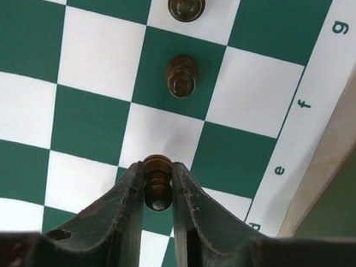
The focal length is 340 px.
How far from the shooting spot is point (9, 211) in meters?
0.191

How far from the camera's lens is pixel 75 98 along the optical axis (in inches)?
6.39

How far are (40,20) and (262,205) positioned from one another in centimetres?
14.4

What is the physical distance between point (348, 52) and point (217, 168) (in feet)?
0.267

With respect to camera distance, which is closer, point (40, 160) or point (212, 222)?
point (212, 222)

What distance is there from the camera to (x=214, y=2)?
5.62 inches

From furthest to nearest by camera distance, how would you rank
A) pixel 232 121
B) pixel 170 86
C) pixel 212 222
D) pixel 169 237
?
pixel 169 237, pixel 232 121, pixel 170 86, pixel 212 222

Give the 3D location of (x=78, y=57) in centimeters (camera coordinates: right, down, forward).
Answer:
(-4.6, -3.5, 15.4)

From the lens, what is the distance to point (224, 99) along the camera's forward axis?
160 millimetres

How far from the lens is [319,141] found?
0.166 meters

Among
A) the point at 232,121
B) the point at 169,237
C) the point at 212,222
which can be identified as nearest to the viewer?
the point at 212,222

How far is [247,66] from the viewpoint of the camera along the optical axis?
0.502 ft

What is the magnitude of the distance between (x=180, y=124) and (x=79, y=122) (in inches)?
1.98

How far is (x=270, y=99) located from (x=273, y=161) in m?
0.033

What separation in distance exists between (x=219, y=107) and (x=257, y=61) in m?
0.028

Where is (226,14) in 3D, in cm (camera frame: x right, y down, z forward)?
(2.1, -5.2, 14.4)

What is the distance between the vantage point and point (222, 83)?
15.7cm

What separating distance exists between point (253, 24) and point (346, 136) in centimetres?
7.3

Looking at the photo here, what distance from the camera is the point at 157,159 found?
149 millimetres

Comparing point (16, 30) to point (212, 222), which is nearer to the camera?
point (212, 222)

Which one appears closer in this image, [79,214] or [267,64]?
[79,214]

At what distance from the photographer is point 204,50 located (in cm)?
15.1

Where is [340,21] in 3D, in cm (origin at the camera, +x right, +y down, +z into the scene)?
(7.0, -4.8, 14.4)
